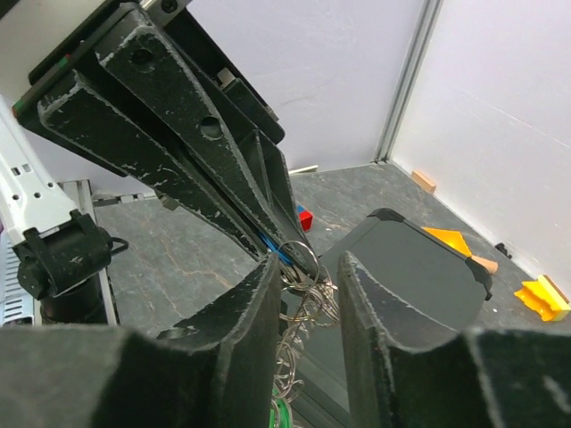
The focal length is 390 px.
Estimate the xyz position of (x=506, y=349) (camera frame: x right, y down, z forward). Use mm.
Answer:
(19, 12, 31)

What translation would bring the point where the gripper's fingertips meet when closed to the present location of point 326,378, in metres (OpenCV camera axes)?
(0.032, 0.149, 0.235)

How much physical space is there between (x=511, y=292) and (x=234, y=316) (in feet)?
2.387

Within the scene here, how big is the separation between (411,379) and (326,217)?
0.727 meters

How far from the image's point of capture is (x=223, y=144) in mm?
154

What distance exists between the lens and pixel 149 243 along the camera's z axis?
64.5 cm

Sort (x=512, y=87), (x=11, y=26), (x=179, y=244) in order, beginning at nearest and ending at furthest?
(x=11, y=26), (x=179, y=244), (x=512, y=87)

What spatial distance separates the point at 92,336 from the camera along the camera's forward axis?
35mm

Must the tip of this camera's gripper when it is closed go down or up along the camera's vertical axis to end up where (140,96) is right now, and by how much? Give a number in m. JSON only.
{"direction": "up", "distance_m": 0.059}

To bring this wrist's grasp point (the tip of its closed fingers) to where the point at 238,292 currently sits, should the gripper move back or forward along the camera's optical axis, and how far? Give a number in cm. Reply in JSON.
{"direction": "back", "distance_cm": 4.7}

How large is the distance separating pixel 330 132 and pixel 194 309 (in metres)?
0.574

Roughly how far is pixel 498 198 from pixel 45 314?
0.811 m

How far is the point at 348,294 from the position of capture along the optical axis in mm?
102

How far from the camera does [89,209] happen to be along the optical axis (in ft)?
2.250

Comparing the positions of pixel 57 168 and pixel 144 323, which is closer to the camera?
pixel 144 323

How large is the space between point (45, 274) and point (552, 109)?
811 millimetres

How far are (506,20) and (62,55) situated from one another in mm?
814

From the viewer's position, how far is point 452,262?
1.818 feet

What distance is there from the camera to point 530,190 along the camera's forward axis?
0.717 metres

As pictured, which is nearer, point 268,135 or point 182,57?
point 182,57

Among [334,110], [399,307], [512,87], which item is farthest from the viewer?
[334,110]

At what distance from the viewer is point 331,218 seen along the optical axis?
0.772 m

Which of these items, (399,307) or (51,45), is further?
(51,45)

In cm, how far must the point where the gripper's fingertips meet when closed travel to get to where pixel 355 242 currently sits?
41.2

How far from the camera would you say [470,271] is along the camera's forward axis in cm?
54.5

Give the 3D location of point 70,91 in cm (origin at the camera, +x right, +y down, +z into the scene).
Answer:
(-7.1, -4.1, 13.3)

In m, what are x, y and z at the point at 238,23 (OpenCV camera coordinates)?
(-0.082, -0.341, 0.697)
